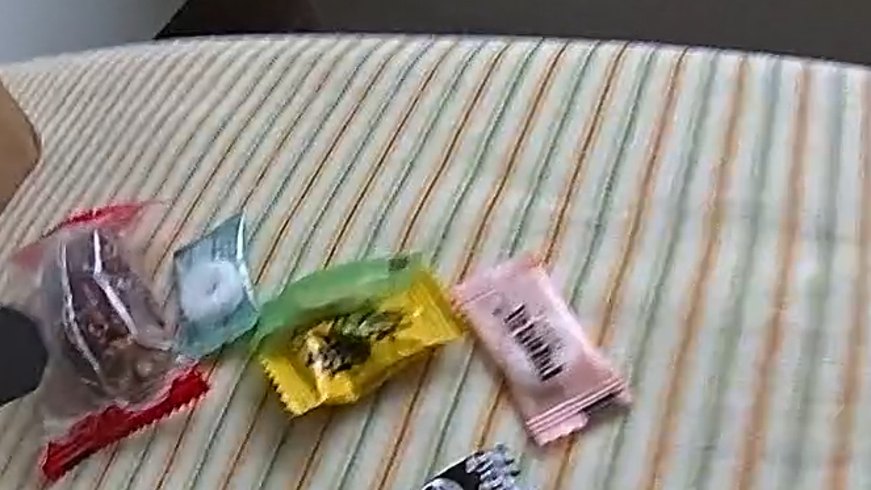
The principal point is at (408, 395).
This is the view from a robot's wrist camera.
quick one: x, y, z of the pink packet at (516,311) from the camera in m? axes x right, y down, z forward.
(0.022, -0.008, 0.185)
